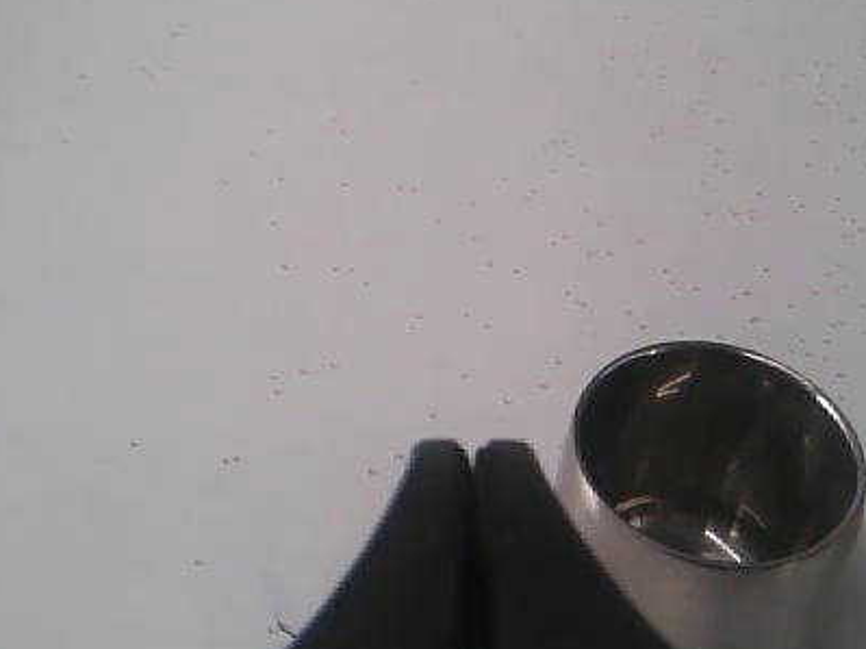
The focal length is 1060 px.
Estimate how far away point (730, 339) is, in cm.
37.6
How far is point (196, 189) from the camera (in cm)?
44.3
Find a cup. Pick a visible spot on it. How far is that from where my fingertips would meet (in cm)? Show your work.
Where the fingertips would meet: pixel (468, 518), depth ≈ 12.0 cm
Cup: pixel (717, 489), depth ≈ 29.1 cm
Forward = object depth − fingertip depth = 29.1 − 12.0 = 17.1 cm
Right of the fingertips ≈ 7.0 cm
Down from the fingertips ≈ 3.7 cm
Distance = √(forward² + right² + down²) = √(17.1² + 7.0² + 3.7²) = 18.8 cm
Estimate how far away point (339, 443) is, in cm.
33.5
